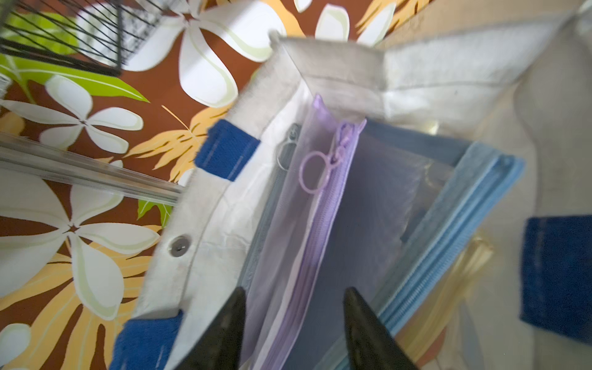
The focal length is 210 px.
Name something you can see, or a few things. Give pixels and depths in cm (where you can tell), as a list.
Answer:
- light-blue zipped pouch (464,217): 7.7 cm
- translucent lilac mesh pencil pouch (323,208)

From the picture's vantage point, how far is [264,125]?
160 mm

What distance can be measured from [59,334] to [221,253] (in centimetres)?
28.9

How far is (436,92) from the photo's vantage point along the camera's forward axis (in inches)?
4.46

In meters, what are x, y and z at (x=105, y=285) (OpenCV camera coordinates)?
(-0.309, 0.157, 0.339)

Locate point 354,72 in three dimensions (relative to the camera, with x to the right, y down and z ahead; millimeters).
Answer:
(34, -59, 118)

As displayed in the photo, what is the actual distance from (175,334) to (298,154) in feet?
0.51

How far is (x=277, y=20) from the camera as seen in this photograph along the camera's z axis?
1.006ft

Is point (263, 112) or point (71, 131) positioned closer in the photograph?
point (263, 112)

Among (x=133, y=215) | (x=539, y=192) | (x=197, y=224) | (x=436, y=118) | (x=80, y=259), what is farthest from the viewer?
(x=133, y=215)

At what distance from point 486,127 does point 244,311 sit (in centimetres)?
15.6

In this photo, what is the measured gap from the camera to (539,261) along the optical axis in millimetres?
74

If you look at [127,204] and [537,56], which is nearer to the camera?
[537,56]

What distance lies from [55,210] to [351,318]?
1.559 ft

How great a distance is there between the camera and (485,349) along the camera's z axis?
0.294 feet

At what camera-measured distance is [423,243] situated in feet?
0.28

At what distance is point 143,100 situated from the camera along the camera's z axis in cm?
33.1

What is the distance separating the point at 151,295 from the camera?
0.479ft
